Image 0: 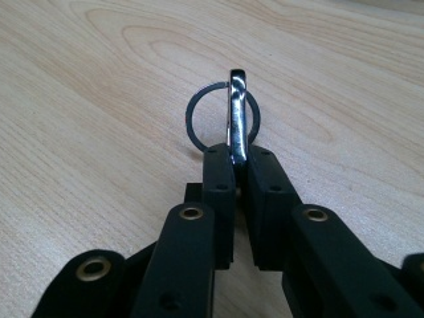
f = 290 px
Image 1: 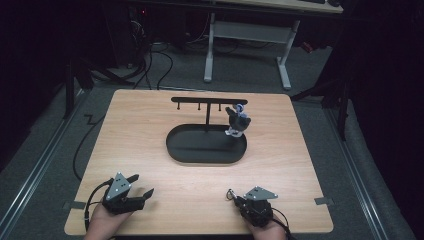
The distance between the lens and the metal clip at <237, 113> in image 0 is 9.4 cm.
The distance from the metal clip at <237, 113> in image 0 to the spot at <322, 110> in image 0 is 5.2 cm.
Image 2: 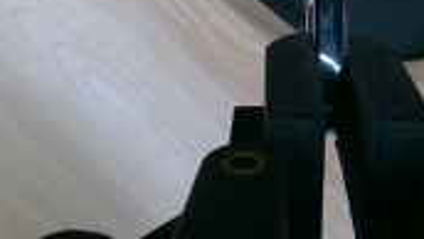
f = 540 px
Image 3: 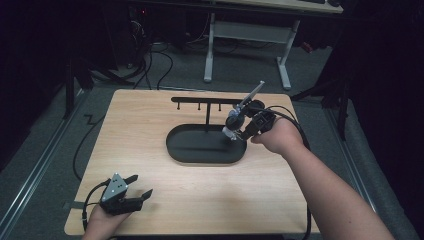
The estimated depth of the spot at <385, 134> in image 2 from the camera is 7.5 cm.
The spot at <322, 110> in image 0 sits 12.6 cm from the camera.
